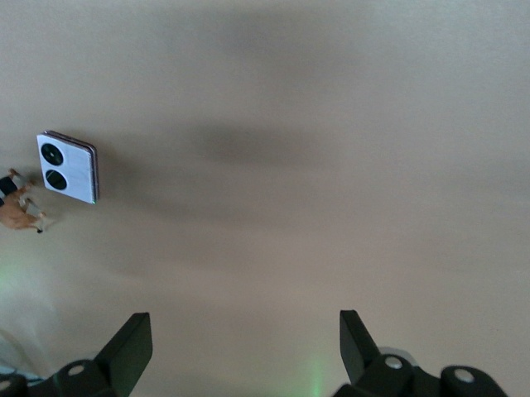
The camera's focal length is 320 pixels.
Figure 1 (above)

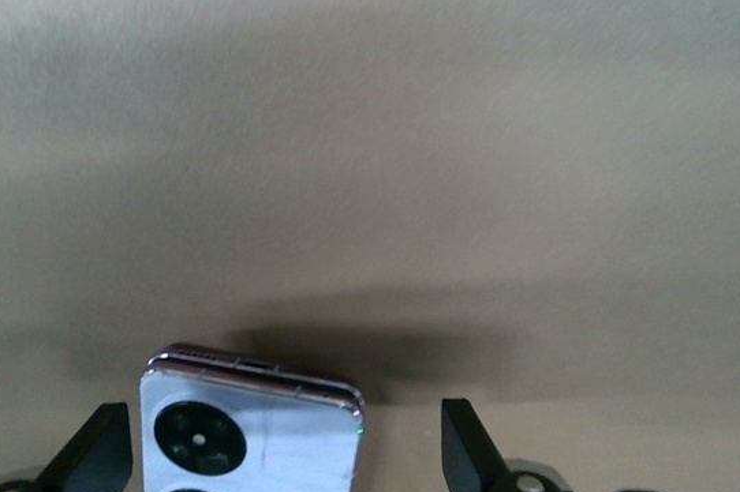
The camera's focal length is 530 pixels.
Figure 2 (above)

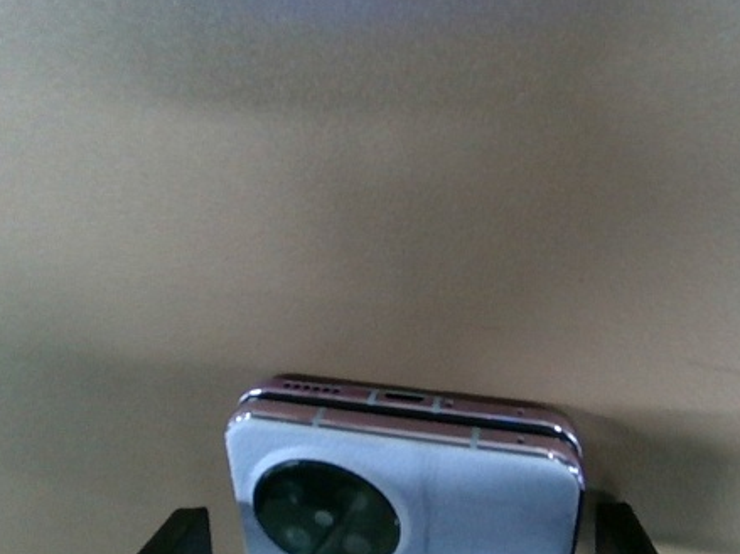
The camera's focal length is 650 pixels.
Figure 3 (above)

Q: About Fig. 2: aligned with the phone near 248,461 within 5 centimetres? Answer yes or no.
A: yes
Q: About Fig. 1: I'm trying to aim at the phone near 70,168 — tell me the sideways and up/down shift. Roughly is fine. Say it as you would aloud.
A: left by twenty-four centimetres, up by seven centimetres
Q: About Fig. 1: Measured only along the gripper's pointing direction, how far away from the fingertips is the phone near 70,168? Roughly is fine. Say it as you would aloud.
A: twenty-six centimetres
